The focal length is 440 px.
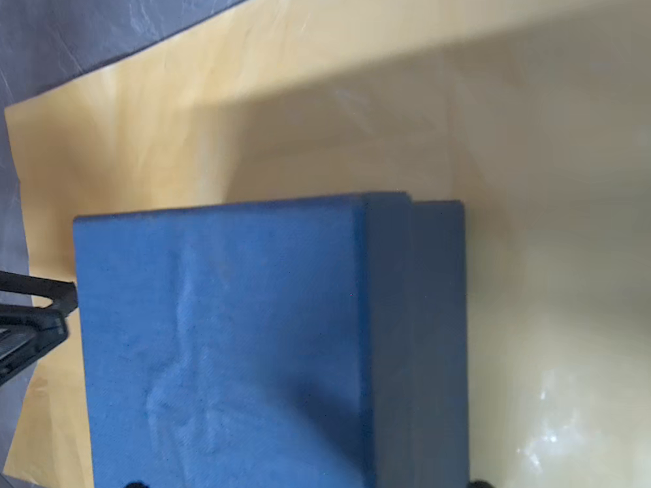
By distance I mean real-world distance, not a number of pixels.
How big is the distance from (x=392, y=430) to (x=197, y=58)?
20.0 centimetres

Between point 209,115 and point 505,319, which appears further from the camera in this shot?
point 209,115

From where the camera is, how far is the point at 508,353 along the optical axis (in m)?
0.153

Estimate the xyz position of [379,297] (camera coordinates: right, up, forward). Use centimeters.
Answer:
(1.3, -1.2, 10.6)

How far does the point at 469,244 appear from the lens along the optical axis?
6.25 inches

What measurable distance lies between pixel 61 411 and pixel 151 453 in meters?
0.223

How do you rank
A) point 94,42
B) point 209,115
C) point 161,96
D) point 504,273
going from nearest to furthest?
point 504,273 < point 209,115 < point 161,96 < point 94,42

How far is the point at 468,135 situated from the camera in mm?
157

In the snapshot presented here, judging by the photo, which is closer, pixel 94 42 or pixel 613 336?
pixel 613 336

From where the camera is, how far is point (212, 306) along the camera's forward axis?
13.1 centimetres

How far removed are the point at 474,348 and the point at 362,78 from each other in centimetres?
10.6

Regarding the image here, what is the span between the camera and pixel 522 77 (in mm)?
146

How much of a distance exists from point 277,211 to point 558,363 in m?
0.103

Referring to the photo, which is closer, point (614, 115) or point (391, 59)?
point (614, 115)

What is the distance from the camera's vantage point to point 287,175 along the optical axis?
0.665 feet

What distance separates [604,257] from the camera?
5.37 inches

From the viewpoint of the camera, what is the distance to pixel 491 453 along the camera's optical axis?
158mm

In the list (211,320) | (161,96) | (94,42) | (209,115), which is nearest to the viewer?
(211,320)

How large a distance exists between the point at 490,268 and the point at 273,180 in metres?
0.104

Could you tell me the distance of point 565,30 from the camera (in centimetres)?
13.9

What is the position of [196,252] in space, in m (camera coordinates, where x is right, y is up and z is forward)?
(-0.040, -0.002, 0.134)

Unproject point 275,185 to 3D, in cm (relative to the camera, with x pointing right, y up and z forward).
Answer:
(-2.4, 2.5, 20.7)

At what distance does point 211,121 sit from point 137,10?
92 millimetres
